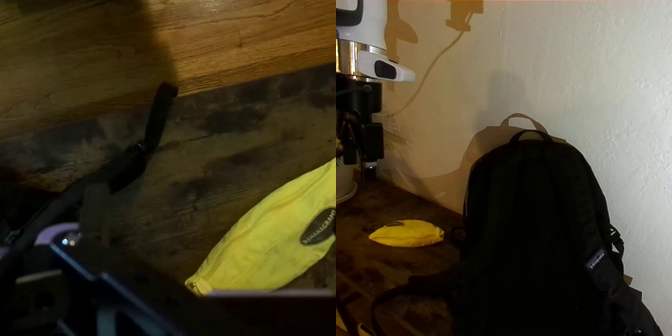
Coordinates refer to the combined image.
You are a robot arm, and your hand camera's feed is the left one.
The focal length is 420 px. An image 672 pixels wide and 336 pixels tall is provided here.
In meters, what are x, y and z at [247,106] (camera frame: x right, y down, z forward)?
(0.089, -0.069, 0.475)

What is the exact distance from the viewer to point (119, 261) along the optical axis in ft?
0.321

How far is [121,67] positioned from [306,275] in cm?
87.7

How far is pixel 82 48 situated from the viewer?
120.3cm

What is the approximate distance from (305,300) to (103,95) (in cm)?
117.6

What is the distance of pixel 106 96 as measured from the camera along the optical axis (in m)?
1.226

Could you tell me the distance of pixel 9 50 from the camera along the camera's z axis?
1198 mm

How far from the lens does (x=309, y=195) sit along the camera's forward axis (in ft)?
1.479

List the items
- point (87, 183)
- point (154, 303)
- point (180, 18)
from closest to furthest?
point (154, 303), point (87, 183), point (180, 18)

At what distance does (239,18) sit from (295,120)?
0.815 m

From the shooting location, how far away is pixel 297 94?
474 mm

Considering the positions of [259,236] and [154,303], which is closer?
[154,303]

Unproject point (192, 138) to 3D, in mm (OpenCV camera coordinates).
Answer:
(27, -34, 479)

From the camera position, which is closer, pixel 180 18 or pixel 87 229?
pixel 87 229

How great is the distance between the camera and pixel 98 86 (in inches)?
48.07

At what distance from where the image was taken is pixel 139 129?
0.476 m

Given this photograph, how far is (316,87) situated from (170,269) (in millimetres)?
267

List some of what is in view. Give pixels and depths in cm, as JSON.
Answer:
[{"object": "backpack strap", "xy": [160, 117], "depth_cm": 46.9}, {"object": "banana toy", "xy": [264, 235], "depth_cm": 44.5}]
